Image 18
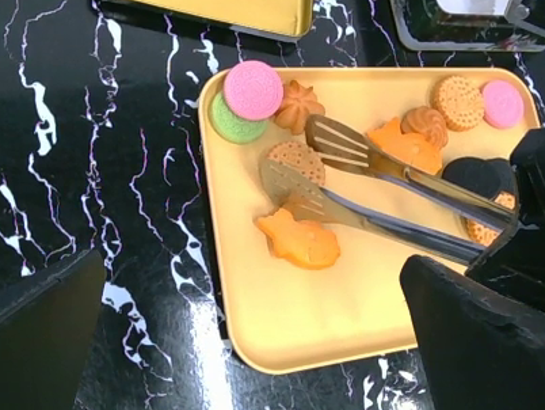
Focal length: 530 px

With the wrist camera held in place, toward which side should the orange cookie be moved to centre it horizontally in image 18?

left

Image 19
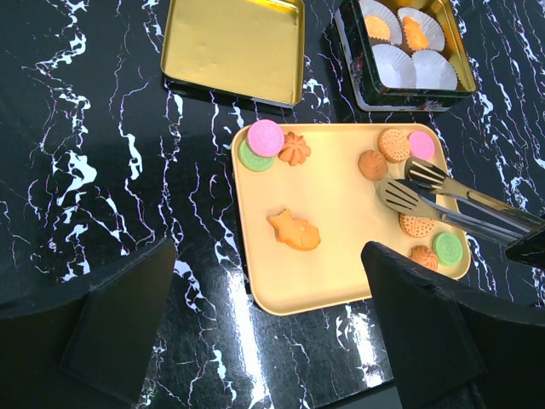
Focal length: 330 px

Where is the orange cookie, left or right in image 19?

right

